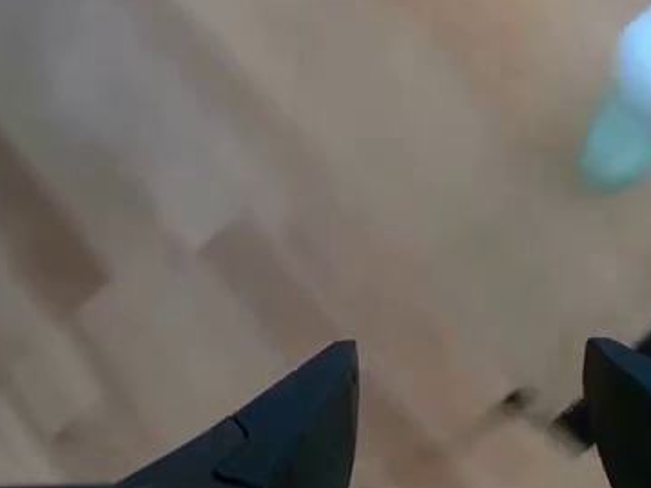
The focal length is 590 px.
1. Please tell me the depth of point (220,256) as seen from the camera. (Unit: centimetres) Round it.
35 centimetres
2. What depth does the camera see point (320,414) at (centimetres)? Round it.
8 centimetres
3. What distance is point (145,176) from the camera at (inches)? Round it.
15 inches
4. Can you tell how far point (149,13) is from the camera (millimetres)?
401 millimetres
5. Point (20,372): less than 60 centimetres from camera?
yes
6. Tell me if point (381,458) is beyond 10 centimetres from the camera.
yes
